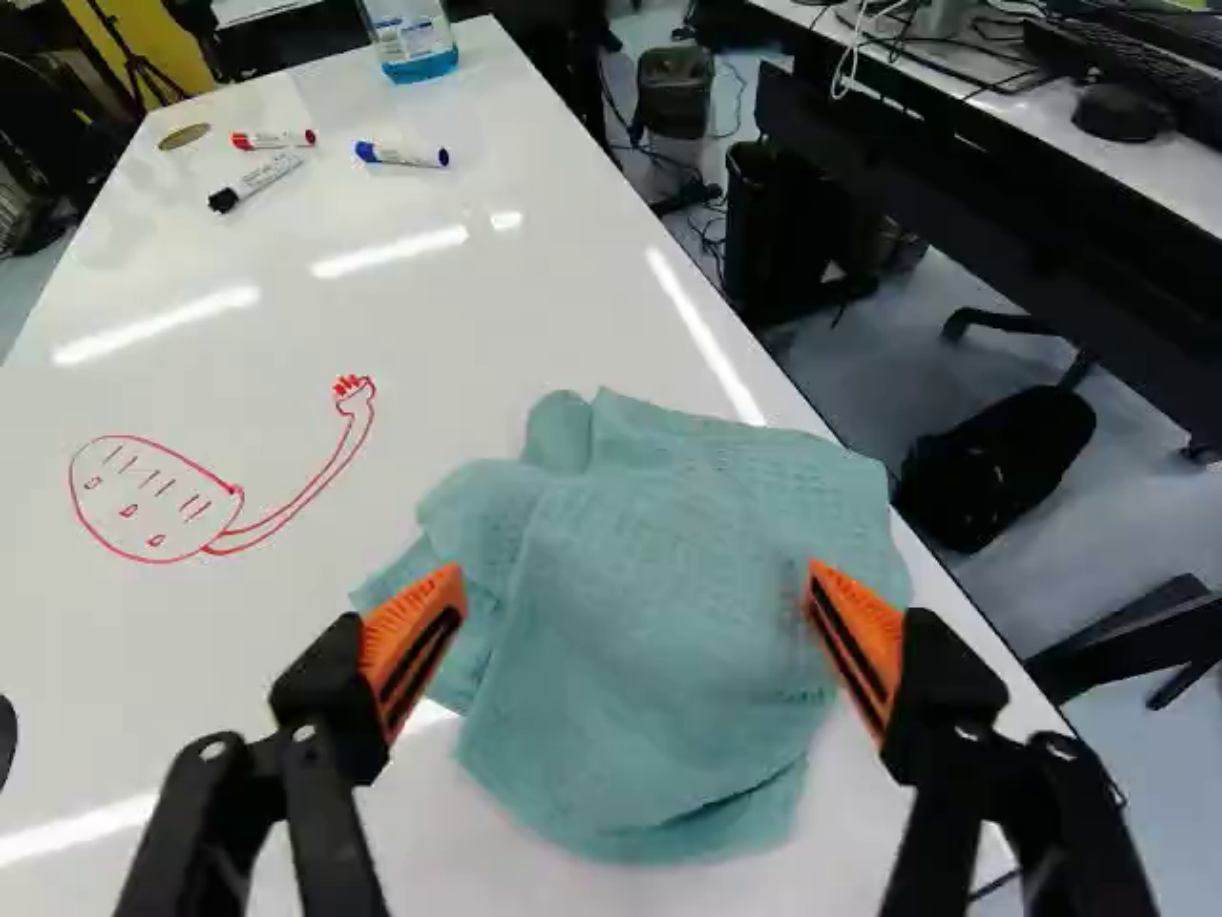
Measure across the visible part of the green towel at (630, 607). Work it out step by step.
Real span ≈ 19.8 cm
Edge pixels: (424, 500), (824, 708)
Apparent span = sqrt((824 - 424)^2 + (708 - 500)^2) = 451 px
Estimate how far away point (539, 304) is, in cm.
35.0
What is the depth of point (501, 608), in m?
0.20
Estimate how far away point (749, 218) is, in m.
1.22
